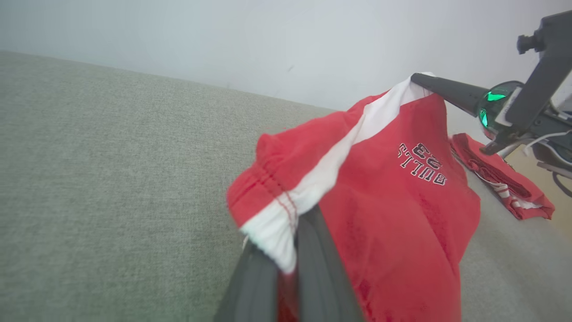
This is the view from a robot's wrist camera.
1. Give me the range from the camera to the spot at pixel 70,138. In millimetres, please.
About 140mm.
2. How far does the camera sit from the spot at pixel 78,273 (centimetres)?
About 9.5cm.
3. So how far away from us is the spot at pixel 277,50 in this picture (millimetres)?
About 424mm.
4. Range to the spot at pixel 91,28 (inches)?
About 12.5in.
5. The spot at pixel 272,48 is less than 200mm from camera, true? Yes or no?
No.
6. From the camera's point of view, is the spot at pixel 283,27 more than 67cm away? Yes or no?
No.
